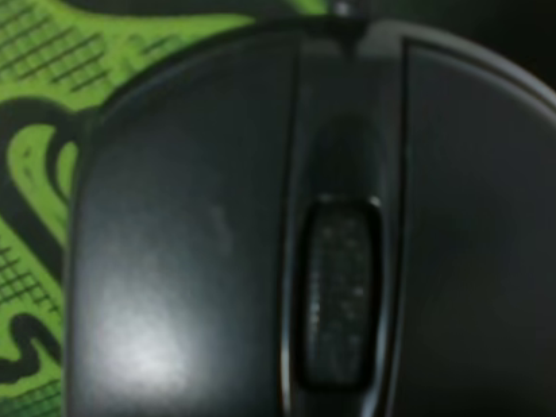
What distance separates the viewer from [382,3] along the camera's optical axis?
16.4 centimetres

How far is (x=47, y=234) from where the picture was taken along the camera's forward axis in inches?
7.54

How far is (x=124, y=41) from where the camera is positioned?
173 mm

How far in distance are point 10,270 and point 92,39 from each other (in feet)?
0.198

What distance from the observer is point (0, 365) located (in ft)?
0.683

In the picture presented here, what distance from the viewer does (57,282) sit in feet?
0.643

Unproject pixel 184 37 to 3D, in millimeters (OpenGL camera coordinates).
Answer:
(-19, 35, -171)

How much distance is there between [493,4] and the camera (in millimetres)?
162

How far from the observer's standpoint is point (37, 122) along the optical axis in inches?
7.18

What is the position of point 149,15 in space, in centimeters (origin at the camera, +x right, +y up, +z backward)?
(-2.6, 3.9, -17.1)

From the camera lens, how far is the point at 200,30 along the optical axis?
0.559ft

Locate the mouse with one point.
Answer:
(331, 293)
